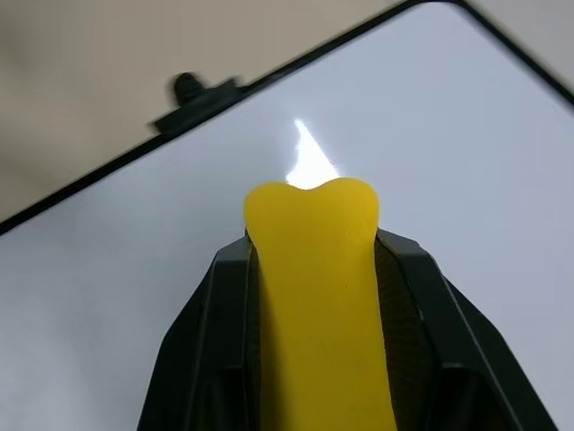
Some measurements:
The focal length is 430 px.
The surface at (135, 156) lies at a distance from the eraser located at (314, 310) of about 0.075 metres.
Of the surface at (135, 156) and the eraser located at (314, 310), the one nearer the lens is the eraser located at (314, 310).
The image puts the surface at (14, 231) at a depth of 0.124 metres.
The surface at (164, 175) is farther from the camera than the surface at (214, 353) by 0.062 metres.
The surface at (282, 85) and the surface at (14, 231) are 0.092 metres apart.
